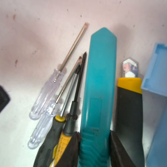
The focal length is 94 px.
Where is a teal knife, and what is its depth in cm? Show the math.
Location: (100, 72)
Edge pixels: (83, 96), (113, 98)
Size in the image = √((113 − 83)² + (98 − 96)²) = 30 px
Physical size ≈ 2.7 cm
Depth = focal length × physical size ÷ size in the image = 94 × 2.7 ÷ 30 = 8.5 cm
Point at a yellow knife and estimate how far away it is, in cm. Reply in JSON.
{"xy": [129, 101], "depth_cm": 11.6}
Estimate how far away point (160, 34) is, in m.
0.120
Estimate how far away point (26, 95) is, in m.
0.147
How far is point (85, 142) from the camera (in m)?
0.082
